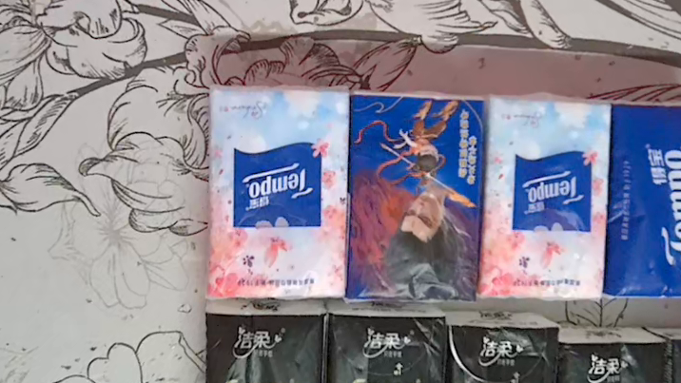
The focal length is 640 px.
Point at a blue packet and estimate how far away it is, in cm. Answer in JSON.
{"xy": [669, 144], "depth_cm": 25.4}
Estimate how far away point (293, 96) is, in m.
0.239
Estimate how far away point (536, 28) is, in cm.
27.8
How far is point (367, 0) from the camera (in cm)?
26.9
